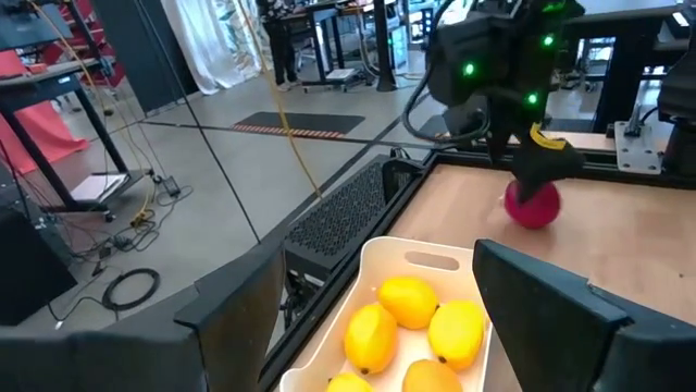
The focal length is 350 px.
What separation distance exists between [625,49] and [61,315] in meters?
2.480

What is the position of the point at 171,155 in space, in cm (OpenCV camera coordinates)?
(-171.3, -42.3, 334.3)

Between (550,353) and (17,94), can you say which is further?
(17,94)

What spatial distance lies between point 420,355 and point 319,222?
27.94 inches

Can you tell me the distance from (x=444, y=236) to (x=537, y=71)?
0.239 m

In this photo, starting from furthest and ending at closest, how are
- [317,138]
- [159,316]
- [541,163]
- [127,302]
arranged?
[317,138], [127,302], [541,163], [159,316]

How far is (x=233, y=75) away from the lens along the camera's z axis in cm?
529.3

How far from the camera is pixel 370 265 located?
37.9cm

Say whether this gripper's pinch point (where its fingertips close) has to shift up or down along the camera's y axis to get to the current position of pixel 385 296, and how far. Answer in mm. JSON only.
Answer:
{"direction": "down", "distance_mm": 81}

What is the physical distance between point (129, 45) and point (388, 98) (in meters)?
3.179

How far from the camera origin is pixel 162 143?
364.7 cm

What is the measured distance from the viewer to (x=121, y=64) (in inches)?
163.42

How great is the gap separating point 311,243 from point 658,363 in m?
0.921

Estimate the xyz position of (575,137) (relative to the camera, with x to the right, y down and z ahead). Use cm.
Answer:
(42.4, -11.6, 65.8)

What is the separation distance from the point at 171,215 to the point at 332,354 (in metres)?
2.387

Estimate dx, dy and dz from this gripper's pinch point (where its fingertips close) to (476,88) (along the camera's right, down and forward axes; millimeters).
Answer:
(111, -125, 228)

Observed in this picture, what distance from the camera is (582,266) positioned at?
408 mm

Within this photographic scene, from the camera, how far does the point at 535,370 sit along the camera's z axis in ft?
0.260

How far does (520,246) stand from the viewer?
0.452 metres

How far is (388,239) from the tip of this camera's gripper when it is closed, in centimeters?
26.9

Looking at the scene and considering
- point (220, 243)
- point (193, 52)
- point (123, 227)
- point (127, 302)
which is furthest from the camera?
point (193, 52)

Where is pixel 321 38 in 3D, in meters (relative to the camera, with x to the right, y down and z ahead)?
(-0.370, -2.014, 4.401)

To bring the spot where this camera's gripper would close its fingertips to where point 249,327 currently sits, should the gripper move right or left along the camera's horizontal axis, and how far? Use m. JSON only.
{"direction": "left", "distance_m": 0.033}

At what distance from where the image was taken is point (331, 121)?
3.440m

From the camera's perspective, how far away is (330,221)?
1022mm

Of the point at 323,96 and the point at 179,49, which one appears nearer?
the point at 323,96

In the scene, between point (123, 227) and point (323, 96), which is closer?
point (123, 227)
